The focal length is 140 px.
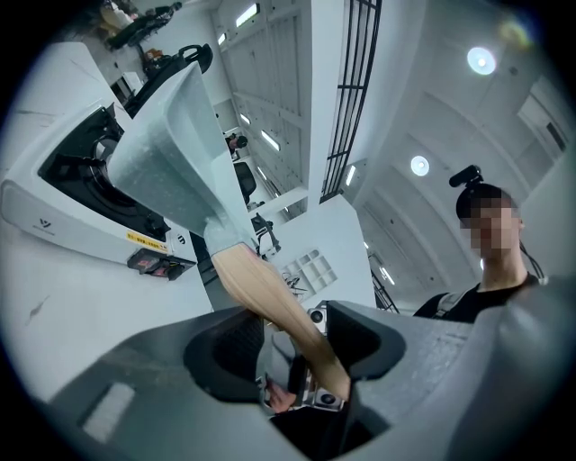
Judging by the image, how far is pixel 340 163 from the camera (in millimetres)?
3140

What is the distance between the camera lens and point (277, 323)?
7.3 centimetres

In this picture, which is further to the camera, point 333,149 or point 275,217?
point 275,217

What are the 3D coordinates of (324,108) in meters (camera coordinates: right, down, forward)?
(0.502, -1.825, 1.570)

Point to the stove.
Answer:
(81, 203)

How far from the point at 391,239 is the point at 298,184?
3.80 meters

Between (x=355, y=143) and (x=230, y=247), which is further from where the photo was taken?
(x=355, y=143)

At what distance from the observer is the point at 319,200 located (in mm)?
3961

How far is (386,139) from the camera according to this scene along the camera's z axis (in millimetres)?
2796

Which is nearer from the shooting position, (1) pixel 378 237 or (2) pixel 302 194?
(2) pixel 302 194

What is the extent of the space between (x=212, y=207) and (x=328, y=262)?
335.3 cm

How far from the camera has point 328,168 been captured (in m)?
3.12

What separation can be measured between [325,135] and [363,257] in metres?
2.93

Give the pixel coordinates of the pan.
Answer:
(175, 154)

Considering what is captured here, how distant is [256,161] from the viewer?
4.79m

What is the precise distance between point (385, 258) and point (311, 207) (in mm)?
3744

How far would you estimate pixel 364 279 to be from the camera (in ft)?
9.92

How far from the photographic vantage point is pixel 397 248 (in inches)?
161.32

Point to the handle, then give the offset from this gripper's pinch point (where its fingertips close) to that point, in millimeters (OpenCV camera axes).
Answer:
(270, 297), offset (-20, -15, -36)

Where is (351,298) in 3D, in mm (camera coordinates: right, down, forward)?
(1438, 1581, 2863)
